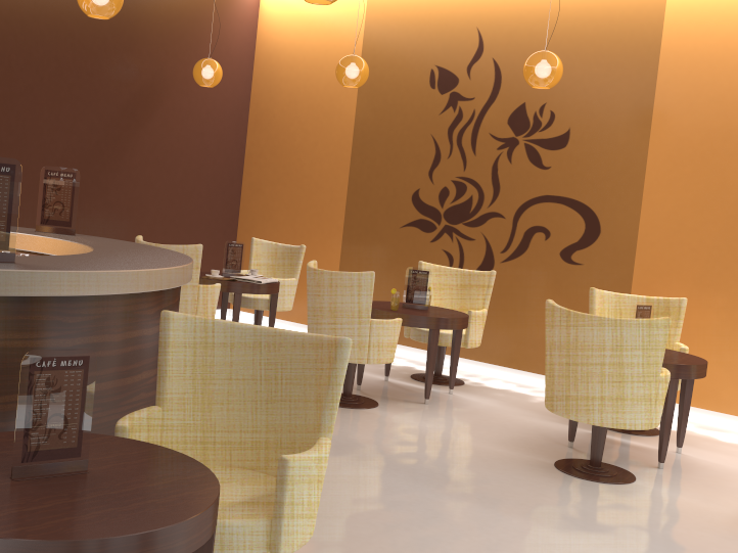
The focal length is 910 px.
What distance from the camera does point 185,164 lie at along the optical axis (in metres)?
9.68

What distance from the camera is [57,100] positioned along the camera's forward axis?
26.3ft

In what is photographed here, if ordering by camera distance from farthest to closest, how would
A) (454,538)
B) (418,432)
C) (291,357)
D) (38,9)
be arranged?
(38,9) > (418,432) > (454,538) > (291,357)

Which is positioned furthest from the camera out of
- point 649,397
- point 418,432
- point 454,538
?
point 418,432

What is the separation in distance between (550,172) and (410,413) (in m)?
2.90

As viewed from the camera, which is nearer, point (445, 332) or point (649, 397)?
point (649, 397)

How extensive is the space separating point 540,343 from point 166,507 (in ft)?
21.4

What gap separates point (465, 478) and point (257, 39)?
6.70 meters

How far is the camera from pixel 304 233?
996cm

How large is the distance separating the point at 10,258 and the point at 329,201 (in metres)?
6.36

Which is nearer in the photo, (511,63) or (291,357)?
(291,357)

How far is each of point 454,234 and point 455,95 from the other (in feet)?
4.46

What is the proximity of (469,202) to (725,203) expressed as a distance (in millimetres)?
2305

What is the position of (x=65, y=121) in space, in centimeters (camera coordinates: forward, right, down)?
(815, -279, -143)

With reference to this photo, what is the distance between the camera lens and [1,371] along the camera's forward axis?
11.0 ft

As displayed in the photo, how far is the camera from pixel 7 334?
3.36 meters

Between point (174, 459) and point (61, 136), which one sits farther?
point (61, 136)

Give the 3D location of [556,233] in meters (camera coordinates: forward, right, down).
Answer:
(8.32, 1.69, -0.39)

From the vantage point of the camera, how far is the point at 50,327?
11.5ft

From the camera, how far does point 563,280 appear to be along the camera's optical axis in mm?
8287

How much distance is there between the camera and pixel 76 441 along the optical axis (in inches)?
94.5

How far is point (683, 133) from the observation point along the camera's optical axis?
7694 millimetres

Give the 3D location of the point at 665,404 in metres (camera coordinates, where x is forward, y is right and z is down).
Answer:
(5.89, 1.87, 0.80)
